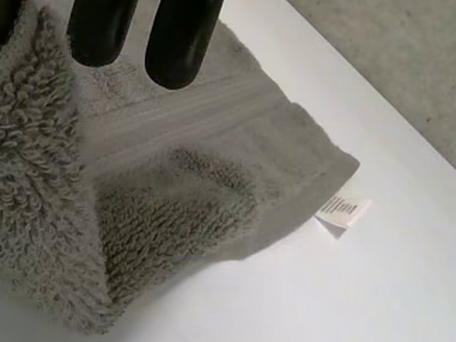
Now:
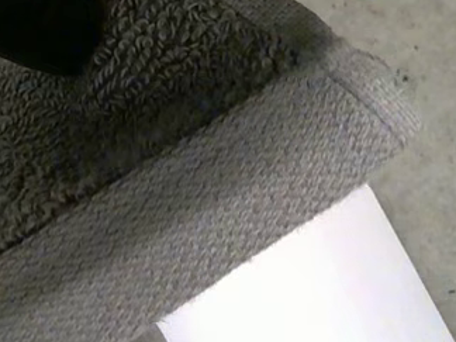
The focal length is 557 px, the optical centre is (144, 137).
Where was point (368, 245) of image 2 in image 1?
[365, 104]
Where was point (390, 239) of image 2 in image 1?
[376, 96]
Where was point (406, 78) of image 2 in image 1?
out of view
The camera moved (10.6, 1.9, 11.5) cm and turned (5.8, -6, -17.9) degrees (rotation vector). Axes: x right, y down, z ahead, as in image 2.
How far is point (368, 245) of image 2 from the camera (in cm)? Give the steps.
Match in image 1: (365, 104)
Lens distortion: small
Without the rotation = (365, 104) rotated by (-5.8, 6, 17.9) degrees = (427, 242)
Disparity in x = 427 - 368 = 59 px
Pixels from centre = 427 - 144 = 283 px
Depth = (focal length · move right - pixels from centre · move ahead) / disparity = (557 · 10.6 - 283 · 11.5) / 59 = (5904.2 - 3254.5) / 59 = 2649.7 / 59 = 44.9 cm
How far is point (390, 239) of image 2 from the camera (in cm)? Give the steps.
Match in image 1: (376, 96)
Lens distortion: small
Without the rotation = (376, 96) rotated by (-5.8, 6, 17.9) degrees = (441, 238)
Disparity in x = 441 - 390 = 51 px
Pixels from centre = 441 - 144 = 297 px
Depth = (focal length · move right - pixels from centre · move ahead) / disparity = (557 · 10.6 - 297 · 11.5) / 51 = (5904.2 - 3415.5) / 51 = 2488.7 / 51 = 48.8 cm
